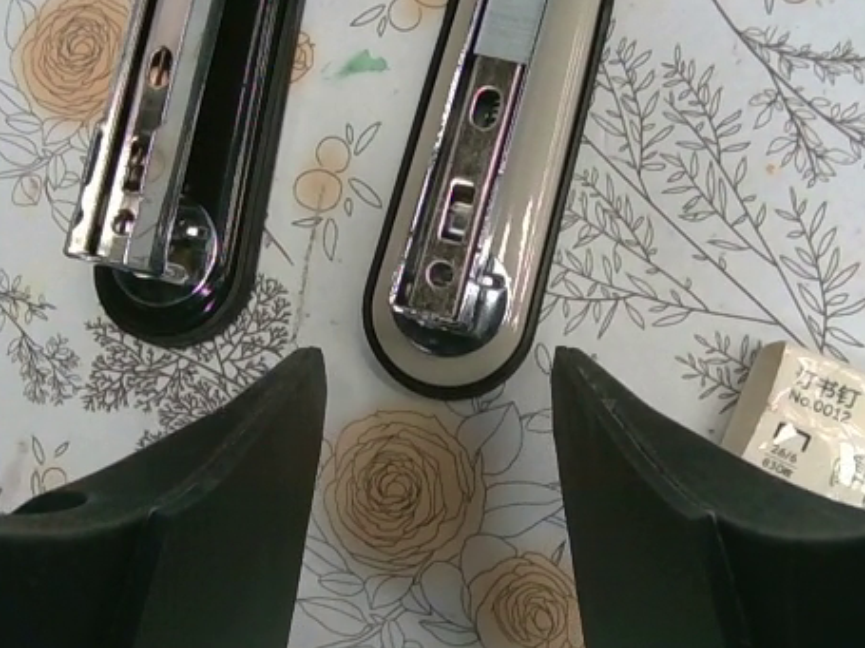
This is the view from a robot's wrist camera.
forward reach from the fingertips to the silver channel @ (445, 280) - 1.8 centimeters
